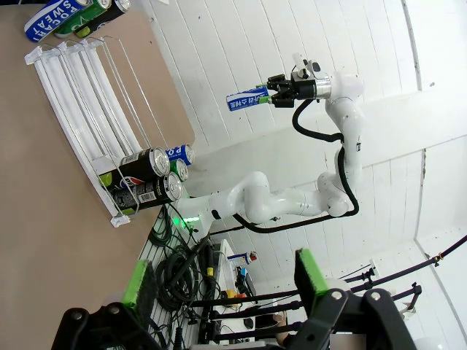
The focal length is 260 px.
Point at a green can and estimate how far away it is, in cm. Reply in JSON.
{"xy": [179, 168], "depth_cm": 54.2}
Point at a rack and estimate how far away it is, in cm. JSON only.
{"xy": [71, 68], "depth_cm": 44.0}
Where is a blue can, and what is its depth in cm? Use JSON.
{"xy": [57, 11], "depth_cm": 30.5}
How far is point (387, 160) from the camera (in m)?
2.048
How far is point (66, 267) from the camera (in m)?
0.344
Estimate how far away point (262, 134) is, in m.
2.038
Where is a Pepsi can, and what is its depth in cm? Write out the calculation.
Location: (140, 167)
Endpoints: (129, 156), (140, 184)
Apparent size = sqrt((140 - 129)^2 + (184 - 156)^2) = 30 px
Real size: about 5.4 cm
Depth = focal length * real size / apparent size = 260 * 5.4 / 30 = 46.8 cm
